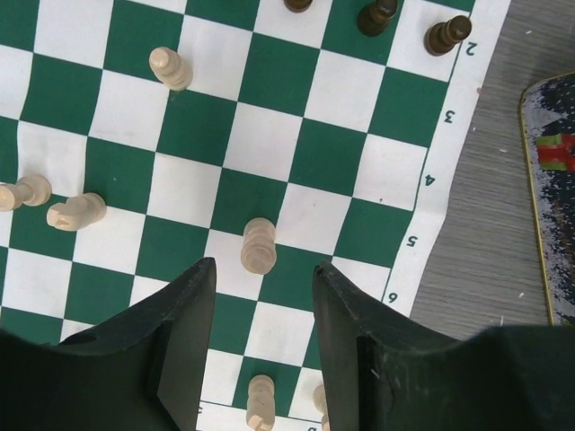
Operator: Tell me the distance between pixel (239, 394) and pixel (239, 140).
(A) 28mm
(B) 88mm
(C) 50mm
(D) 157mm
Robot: (D) 157mm
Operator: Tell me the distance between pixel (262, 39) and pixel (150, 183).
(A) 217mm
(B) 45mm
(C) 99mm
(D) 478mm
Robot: (C) 99mm
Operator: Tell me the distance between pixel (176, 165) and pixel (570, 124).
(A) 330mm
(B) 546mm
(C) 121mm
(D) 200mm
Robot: (D) 200mm
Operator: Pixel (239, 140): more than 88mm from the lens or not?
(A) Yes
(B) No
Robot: (A) Yes
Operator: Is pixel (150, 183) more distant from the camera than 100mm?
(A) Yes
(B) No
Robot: (A) Yes
